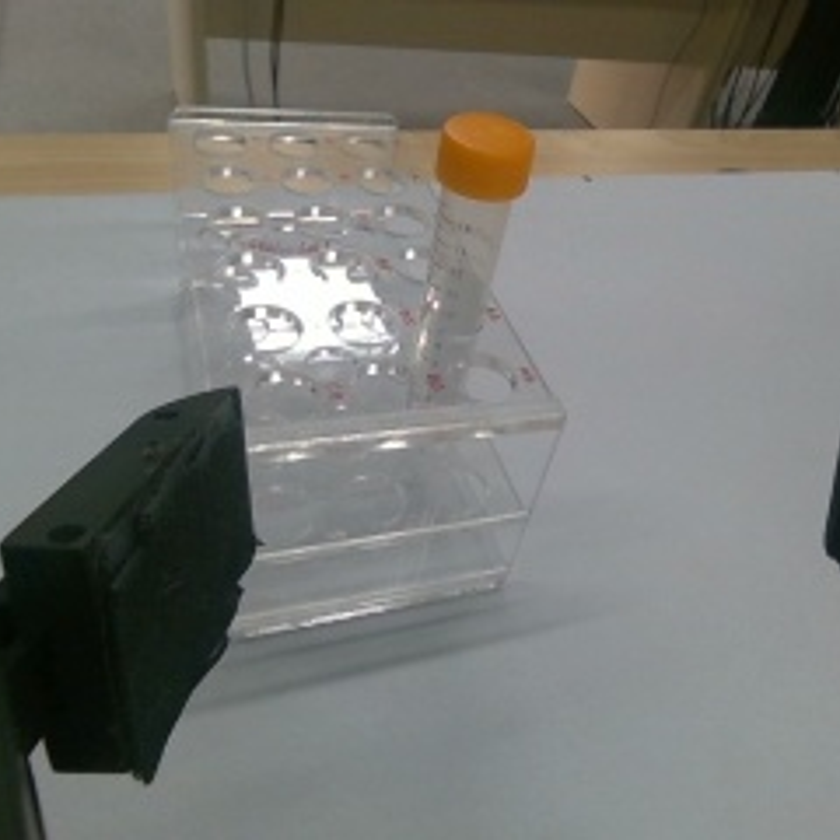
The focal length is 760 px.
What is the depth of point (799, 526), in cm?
26.6
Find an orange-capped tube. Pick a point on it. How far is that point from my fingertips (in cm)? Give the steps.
Where the fingertips would meet: at (528, 433), depth: about 11.2 cm
Orange-capped tube: at (484, 152), depth: about 16.0 cm
Ahead = object depth - fingertip depth = 16.0 - 11.2 = 4.8 cm
Right of the fingertips: about -0.5 cm
Down from the fingertips: about -5.8 cm
Straight-line distance = sqrt(ahead^2 + right^2 + down^2) = sqrt(4.8^2 + (-0.5)^2 + (-5.8)^2) = 7.5 cm
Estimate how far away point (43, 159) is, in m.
0.386
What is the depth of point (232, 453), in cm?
8.9
